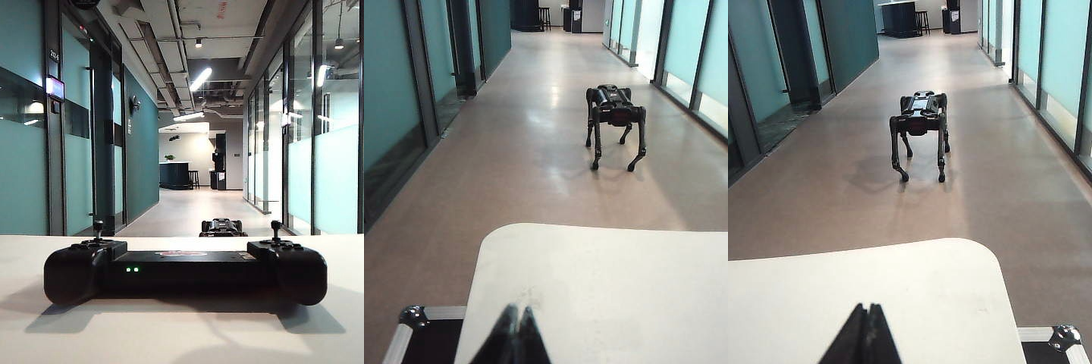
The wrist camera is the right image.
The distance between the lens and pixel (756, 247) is 1.8 meters.
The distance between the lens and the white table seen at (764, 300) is 0.4 meters.
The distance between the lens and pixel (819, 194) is 2.2 meters.
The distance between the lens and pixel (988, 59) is 5.8 meters.
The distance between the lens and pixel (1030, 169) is 2.3 meters.
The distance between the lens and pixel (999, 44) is 5.0 meters.
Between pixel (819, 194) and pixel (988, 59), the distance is 4.4 meters.
